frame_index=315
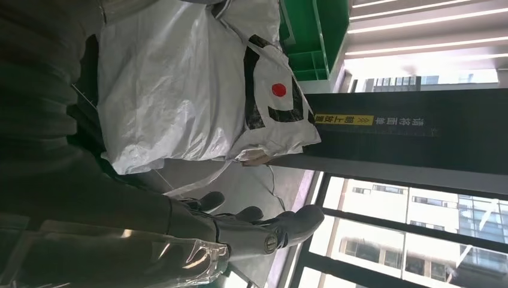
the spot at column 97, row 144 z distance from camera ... 244 mm
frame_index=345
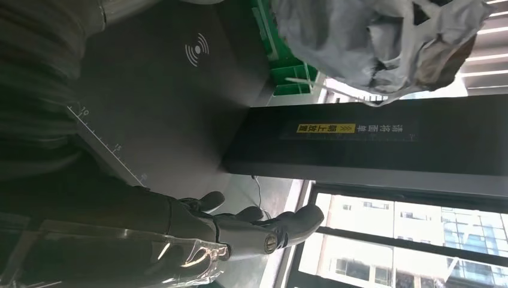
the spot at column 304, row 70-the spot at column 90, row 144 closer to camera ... the spot at column 90, row 144
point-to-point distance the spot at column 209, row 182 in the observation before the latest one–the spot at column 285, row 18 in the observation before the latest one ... 340 mm
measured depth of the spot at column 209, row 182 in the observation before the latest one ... 382 mm
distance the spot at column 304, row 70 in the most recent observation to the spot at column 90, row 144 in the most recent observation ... 434 mm
